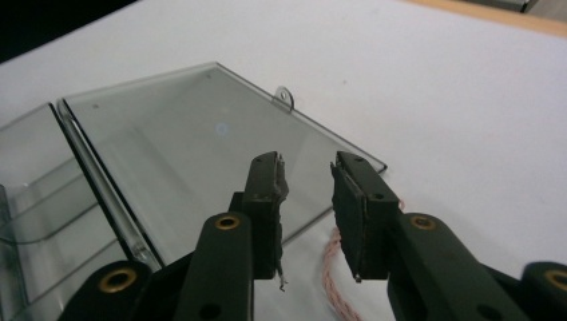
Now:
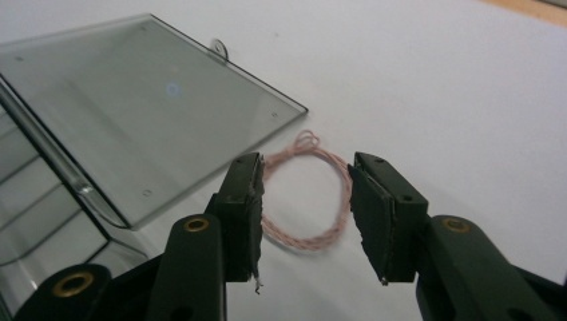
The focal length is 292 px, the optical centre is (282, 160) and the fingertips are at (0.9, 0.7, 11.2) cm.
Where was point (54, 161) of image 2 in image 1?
[112, 213]
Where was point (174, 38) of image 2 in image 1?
[238, 85]
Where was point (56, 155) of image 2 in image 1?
[115, 206]
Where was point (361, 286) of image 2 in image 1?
out of view
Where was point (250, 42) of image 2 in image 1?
[317, 90]
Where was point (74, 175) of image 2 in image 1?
[132, 235]
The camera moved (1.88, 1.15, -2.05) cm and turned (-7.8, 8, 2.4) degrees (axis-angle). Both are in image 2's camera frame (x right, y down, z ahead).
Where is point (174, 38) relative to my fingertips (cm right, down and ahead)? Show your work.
In image 1: (238, 85)
Lens distortion: small
Corrected for the turn = (238, 85) rotated by (7.8, -8, -2.4) degrees = (188, 40)
Shift in x = 188 - 174 = 14 px
Pixels from centre = 188 - 282 = -94 px
Depth = (focal length * move right - pixels from centre * move ahead) / shift = (292 * 1.88 - (-94) * (-2.05)) / 14 = (548.96 - 192.7) / 14 = 356.26 / 14 = 25.4 cm
Right of the camera = (x - centre x) * depth / focal length = (174 - 282) * 25.4 / 292 = -9.4 cm
Down from the camera = (y - centre y) * depth / focal length = (38 - 160) * 25.4 / 292 = -10.6 cm
From the fingertips = (right, down, depth) - fingertips = (-9.4, -10.6, 25.4) - (0.9, 0.7, 11.2) = (-10.3, -11.3, 14.2) cm
Between the fingers? no
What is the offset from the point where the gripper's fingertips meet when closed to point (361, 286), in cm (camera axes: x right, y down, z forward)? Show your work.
In image 1: out of view, so can't triangulate
Estimated depth ≈ 13.9 cm
Right of the camera = (x - centre x) * depth / focal length = (361 - 282) * 13.9 / 292 = 3.8 cm
Down from the camera = (y - centre y) * depth / focal length = (286 - 160) * 13.9 / 292 = 6.0 cm
From the fingertips = (right, down, depth) - fingertips = (3.8, 6.0, 13.9) - (0.9, 0.7, 11.2) = (2.9, 5.3, 2.7) cm
Between the fingers? no
